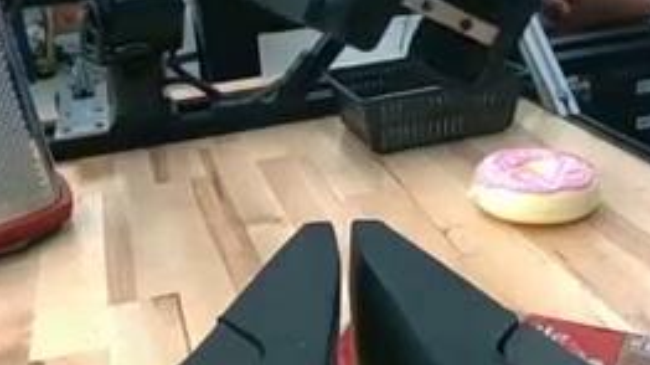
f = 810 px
(1) Please give distance of the spot at <40, 192> from the spot at <284, 48>.
a. 1033 millimetres
b. 1944 millimetres
c. 549 millimetres
d. 291 millimetres
Solution: c.
(2) Find the depth of the spot at <40, 192>.
a. 277 millimetres
b. 572 millimetres
c. 1182 millimetres
Solution: b.
(3) What's the depth of the spot at <204, 259> in this frame?
a. 276 millimetres
b. 536 millimetres
Solution: b.
(4) Camera distance of the spot at <187, 331>?
a. 239 millimetres
b. 458 millimetres
Solution: b.
(5) depth from camera for the spot at <179, 284>
a. 992 millimetres
b. 507 millimetres
c. 1943 millimetres
Solution: b.
(6) How far is the spot at <648, 98> to the spot at <179, 284>?
a. 583 millimetres
b. 964 millimetres
Solution: a.
